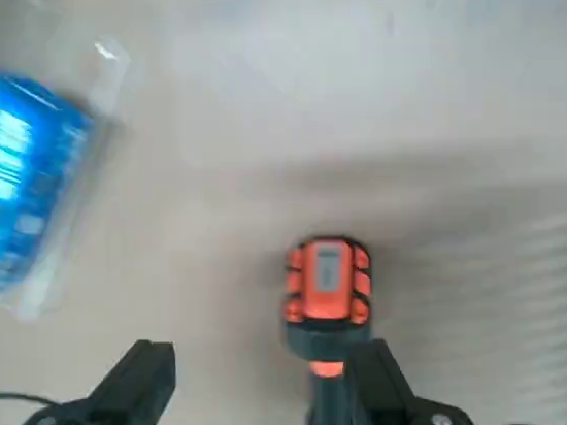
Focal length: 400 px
How far is the spot at (230,312) from where the picture was taken in metres? Tell me briefly.
Somewhere near 0.396 meters.

Please report the distance between the lens and the spot at (284,55). [metres] Tell me briefly.
0.328 meters, roughly.

Along the viewing direction, how far away is the spot at (165,7) in metres? Answer in a sentence.
I'd estimate 0.330 meters.

Looking at this photo, what's the depth of the spot at (501,105) in metres? Tell me briefly.
Depth: 0.316 meters.

If I'm looking through this camera, how far away is the spot at (327,59) in metres? Answer in a sentence.
It's 0.324 meters away.

what depth is the spot at (30,235) at
[metres] Answer in a sentence.
I'd estimate 0.342 meters.

i need the depth for the spot at (494,159)
[metres] Answer in a sentence.
The camera is 0.327 meters from the spot at (494,159).

How distant is the spot at (30,235) from the spot at (494,159) in metres? Answer in a sentence.
I get 0.397 meters.

